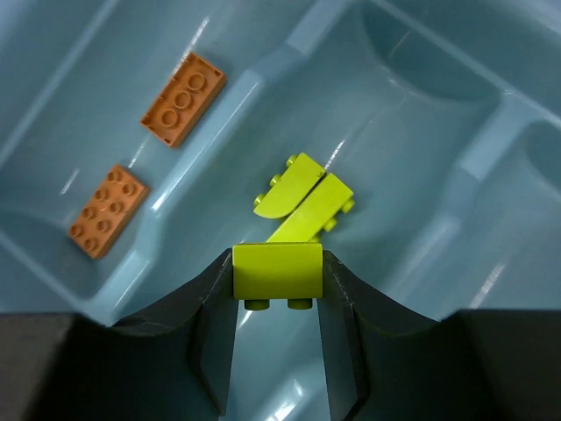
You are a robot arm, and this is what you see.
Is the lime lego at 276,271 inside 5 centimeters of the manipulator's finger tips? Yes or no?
yes
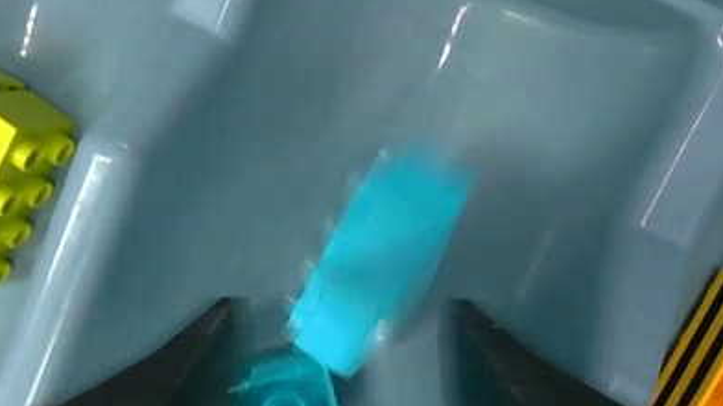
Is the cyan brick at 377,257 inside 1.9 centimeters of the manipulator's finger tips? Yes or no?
no
